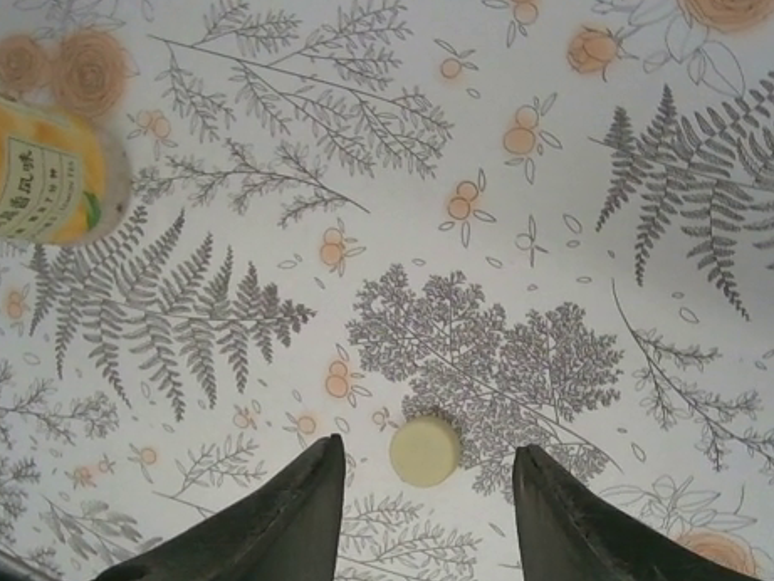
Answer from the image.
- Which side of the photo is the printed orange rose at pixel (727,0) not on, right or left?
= left
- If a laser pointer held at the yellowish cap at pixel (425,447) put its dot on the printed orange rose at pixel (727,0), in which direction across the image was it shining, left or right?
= right
